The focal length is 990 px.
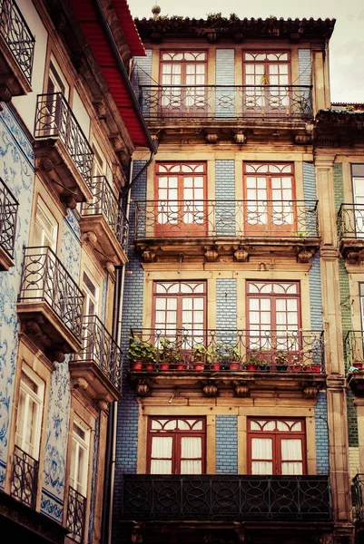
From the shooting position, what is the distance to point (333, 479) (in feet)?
67.4

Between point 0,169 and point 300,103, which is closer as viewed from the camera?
point 0,169

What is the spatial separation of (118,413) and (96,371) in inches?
131

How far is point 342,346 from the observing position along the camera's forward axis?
861 inches

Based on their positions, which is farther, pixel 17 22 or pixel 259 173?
pixel 259 173

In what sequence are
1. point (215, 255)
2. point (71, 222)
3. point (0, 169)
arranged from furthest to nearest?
point (215, 255)
point (71, 222)
point (0, 169)

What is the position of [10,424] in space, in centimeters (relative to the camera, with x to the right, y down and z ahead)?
(-256, 229, 1477)

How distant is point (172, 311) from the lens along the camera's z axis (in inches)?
886

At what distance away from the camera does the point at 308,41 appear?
25.2 m

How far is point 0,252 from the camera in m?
13.4

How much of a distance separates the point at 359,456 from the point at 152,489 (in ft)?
14.5

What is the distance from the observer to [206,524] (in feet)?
64.5

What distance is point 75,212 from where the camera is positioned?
19156mm

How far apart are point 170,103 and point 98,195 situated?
502 centimetres

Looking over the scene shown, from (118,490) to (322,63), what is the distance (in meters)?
11.9

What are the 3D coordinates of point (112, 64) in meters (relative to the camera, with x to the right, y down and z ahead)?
(-1.44, -4.27, 20.36)

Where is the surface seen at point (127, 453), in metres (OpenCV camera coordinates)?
(-1.15, 3.86, 20.94)

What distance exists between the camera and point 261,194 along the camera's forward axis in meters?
23.7

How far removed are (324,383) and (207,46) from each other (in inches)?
368

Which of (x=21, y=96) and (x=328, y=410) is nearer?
(x=21, y=96)

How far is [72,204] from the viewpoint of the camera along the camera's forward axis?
18.2 m

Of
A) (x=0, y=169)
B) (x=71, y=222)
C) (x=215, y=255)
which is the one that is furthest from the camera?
(x=215, y=255)

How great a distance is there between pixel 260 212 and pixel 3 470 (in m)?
10.8
